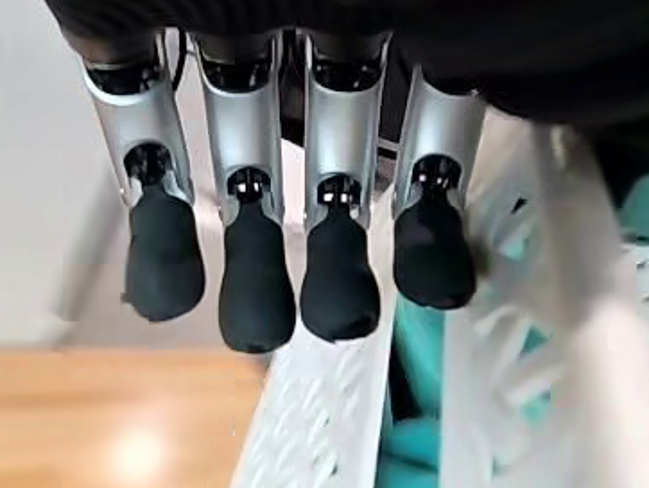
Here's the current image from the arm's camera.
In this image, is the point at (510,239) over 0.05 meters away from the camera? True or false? True.
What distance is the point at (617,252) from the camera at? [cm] I'd estimate 8.9 centimeters.
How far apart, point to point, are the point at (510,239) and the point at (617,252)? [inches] The distance is about 0.6 inches.
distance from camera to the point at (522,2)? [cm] 6.4 centimeters.
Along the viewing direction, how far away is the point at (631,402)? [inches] Close to 2.8 inches.
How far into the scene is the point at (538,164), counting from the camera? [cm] About 10.4 centimeters from the camera.
